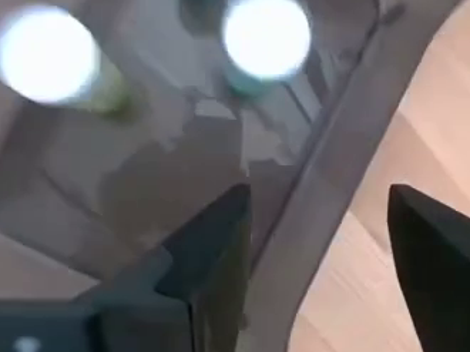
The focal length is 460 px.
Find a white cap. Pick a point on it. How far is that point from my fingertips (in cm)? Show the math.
Where the fingertips would meet: pixel (317, 216), depth ≈ 10.9 cm
White cap: pixel (43, 43), depth ≈ 13.6 cm
Forward = object depth − fingertip depth = 13.6 − 10.9 = 2.7 cm
Right of the fingertips ≈ -7.9 cm
Down from the fingertips ≈ -4.7 cm
Distance = √(forward² + right² + down²) = √(2.7² + (-7.9)² + (-4.7)²) = 9.6 cm
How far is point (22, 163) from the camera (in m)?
0.196
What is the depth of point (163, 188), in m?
0.205
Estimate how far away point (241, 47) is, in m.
0.149
